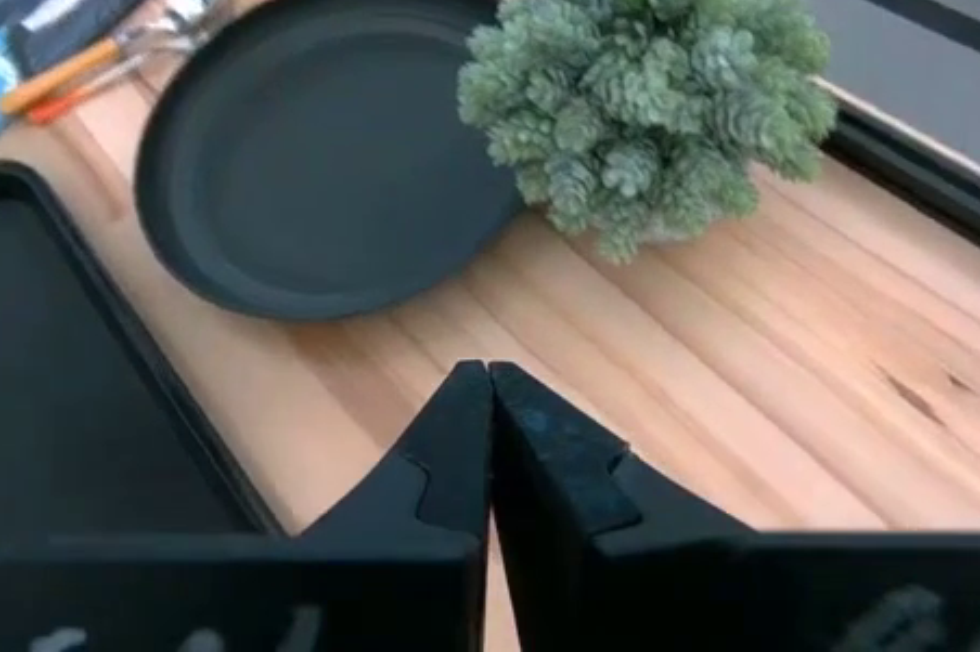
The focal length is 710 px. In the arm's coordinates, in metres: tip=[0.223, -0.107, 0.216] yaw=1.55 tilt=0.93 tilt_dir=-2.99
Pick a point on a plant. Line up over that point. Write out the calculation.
Plant: pixel (636, 76)
Going straight down, the gripper lands at: (566, 583)
Offset right in the image ~ 0.048 m
Offset up in the image ~ 0.155 m
Image right, in the arm's axes = (cos(yaw), sin(yaw)) = (cos(1.55), sin(1.55)) = (0.021, 1.000)
Image up, in the arm's axes = (-sin(yaw), cos(yaw)) = (-1.000, 0.021)
Move = offset right * image right + offset up * image up = 0.048 * (0.021, 1.000) + 0.155 * (-1.000, 0.021) = (-0.154, 0.051) m
Goal = tip + move = (0.223, -0.107) + (-0.154, 0.051) = (0.069, -0.056) m
Length of the move = sqrt((-0.154)**2 + 0.051**2) = 0.162 m
Lined up already (within 0.02 m)? 0.162 >= 0.02, so no
